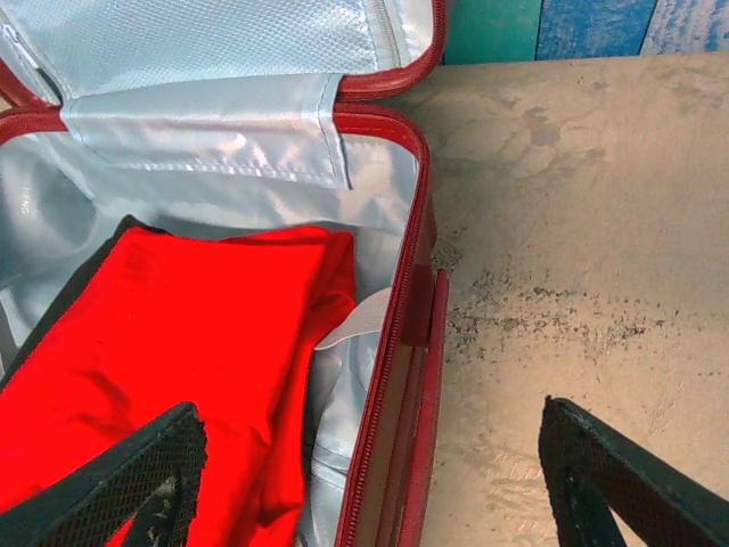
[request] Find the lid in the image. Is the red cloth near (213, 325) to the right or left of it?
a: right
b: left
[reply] a: right
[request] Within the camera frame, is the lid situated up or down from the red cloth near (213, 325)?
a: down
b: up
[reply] b: up
